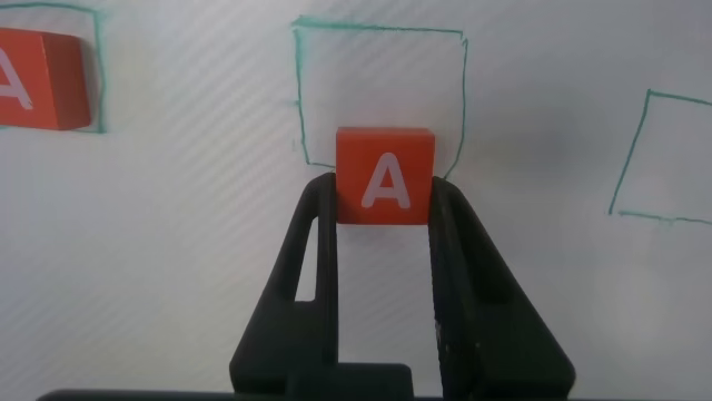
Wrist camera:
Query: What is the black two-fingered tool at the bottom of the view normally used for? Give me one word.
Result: Gripping
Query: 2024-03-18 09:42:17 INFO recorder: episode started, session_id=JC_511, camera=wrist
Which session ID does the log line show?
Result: The session ID is JC_511.
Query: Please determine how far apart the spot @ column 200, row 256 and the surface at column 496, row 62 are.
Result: 5.2 in.
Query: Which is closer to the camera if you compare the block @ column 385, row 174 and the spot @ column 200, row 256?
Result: The block.
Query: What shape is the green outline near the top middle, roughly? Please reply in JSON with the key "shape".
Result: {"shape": "square"}
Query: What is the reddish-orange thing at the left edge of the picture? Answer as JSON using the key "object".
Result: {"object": "block"}
